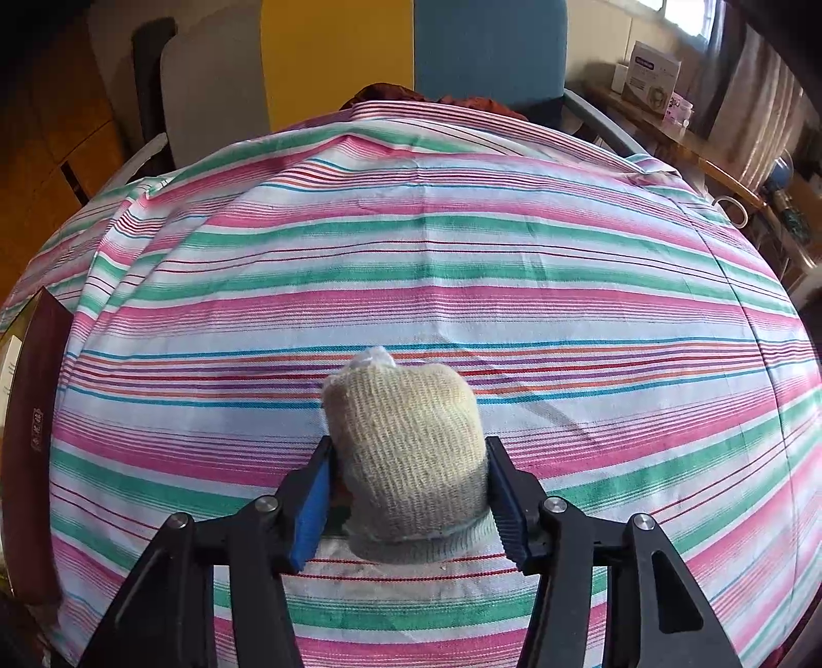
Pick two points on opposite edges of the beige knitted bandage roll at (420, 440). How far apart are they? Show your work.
Real size ≈ 5.1 cm
Endpoints: (337, 457), (482, 428)
Apparent size = √((482 − 337)² + (457 − 428)²) = 148 px
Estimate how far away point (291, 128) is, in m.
0.30
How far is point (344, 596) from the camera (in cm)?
10.4
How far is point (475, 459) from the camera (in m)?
0.10
